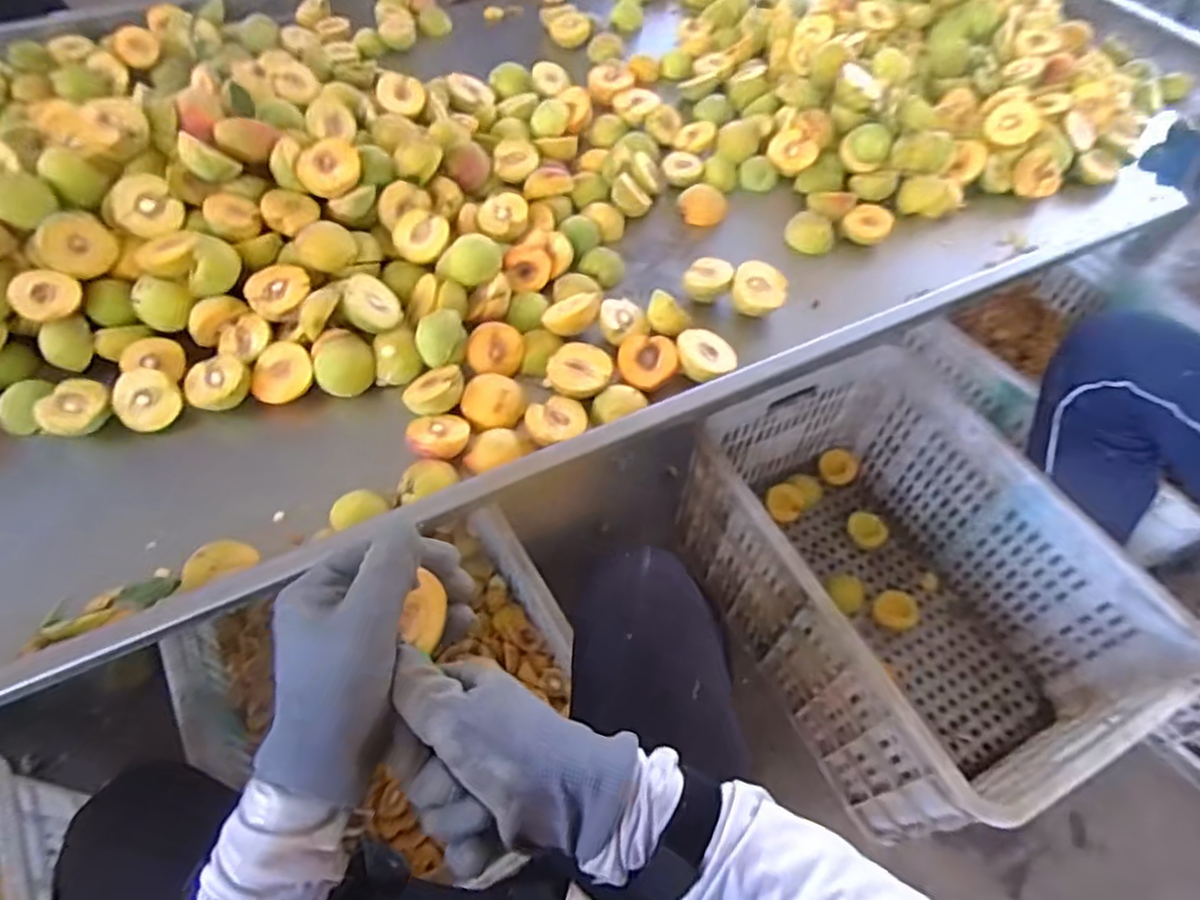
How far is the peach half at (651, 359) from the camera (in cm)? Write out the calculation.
Opposite edges: (616, 363), (679, 363)
True span ≈ 6.6 cm
Span in pixels = 679 − 616 = 63 px
Focal length ≈ 680 px
Distance from the camera = focal length × true span / span in pixels = 680 × 6.6 / 63 = 71.2 cm
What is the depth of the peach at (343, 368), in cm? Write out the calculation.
Opposite edges: (343, 329), (343, 398)
True span ≈ 7.1 cm
Span in pixels = 398 − 329 = 69 px
Distance from the camera = focal length × true span / span in pixels = 680 × 7.1 / 69 = 70.0 cm
